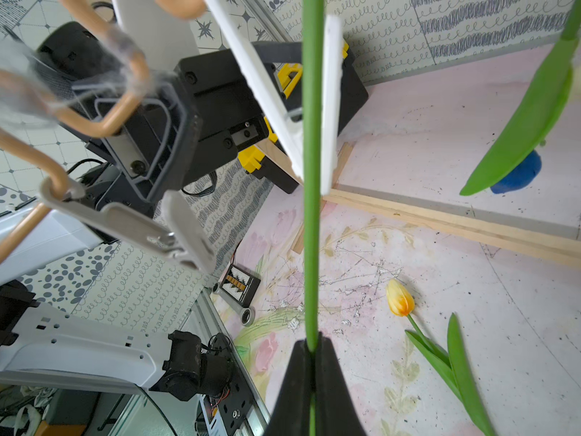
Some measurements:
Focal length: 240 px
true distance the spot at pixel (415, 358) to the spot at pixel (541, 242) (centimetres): 18.6
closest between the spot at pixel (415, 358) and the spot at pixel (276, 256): spot at pixel (415, 358)
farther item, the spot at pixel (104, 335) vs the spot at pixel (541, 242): spot at pixel (104, 335)
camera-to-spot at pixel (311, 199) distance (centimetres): 6.6
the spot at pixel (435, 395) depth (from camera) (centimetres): 27.1
